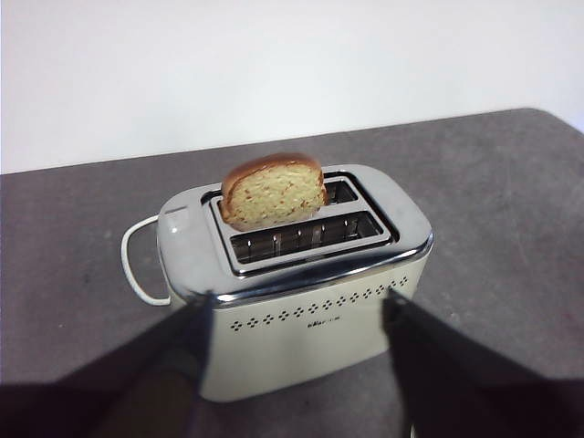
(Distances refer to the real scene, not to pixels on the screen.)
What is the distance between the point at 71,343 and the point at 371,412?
1.147 ft

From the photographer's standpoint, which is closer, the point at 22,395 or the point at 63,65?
the point at 22,395

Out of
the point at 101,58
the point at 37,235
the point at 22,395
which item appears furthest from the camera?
the point at 101,58

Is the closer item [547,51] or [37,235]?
[37,235]

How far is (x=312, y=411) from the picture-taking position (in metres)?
0.440

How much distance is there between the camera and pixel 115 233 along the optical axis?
2.062 feet

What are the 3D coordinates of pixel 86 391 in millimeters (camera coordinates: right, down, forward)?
(-35, 28, 68)

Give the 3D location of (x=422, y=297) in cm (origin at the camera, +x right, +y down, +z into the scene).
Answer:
(16.9, 10.7, 56.4)

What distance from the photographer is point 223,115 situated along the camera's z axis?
2.575ft

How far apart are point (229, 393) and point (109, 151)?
53.0cm

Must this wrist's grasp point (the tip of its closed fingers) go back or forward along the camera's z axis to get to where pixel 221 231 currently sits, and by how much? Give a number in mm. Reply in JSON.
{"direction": "forward", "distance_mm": 242}

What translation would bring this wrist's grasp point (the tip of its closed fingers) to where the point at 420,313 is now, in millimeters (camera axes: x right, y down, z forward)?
(32, -2, -22)

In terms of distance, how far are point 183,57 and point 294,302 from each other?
52.3 centimetres

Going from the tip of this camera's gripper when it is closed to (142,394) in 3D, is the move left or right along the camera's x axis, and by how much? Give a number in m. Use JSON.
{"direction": "left", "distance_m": 0.031}

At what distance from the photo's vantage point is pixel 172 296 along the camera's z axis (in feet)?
1.120

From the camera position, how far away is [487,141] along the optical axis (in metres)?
0.894

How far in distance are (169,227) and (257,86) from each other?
46.9 cm

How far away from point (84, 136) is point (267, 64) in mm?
346

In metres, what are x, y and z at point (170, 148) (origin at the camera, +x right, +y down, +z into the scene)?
(-0.246, -0.136, 0.794)

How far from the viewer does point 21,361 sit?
464mm

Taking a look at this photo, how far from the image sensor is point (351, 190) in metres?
0.435

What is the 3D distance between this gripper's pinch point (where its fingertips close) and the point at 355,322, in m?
0.285

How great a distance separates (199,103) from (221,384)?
0.522 meters

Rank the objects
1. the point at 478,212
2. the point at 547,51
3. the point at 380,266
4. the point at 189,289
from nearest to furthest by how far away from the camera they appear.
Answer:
1. the point at 189,289
2. the point at 380,266
3. the point at 478,212
4. the point at 547,51

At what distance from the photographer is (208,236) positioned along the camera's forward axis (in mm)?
370

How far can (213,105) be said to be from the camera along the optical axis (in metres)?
0.767
